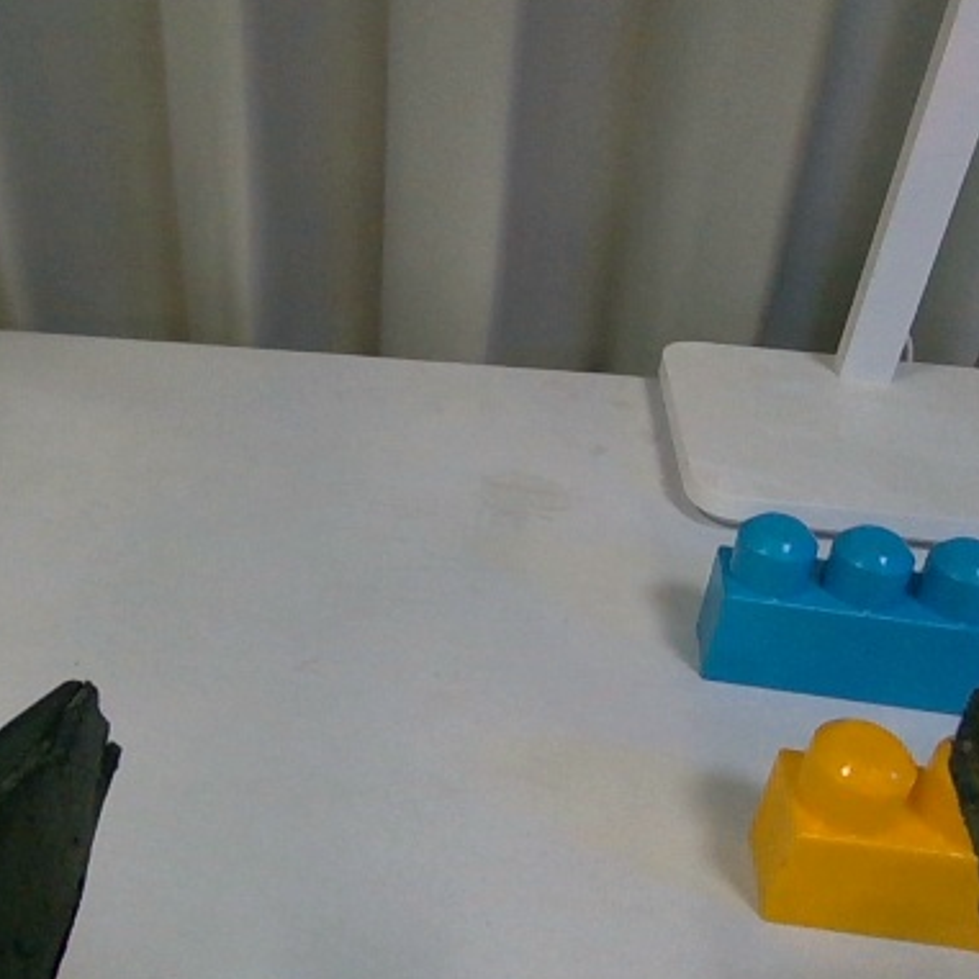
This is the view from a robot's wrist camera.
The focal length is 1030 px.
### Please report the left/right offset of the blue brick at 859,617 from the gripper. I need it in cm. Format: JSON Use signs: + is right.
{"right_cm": 14}

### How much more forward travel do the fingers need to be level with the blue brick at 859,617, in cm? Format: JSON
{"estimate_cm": 20}

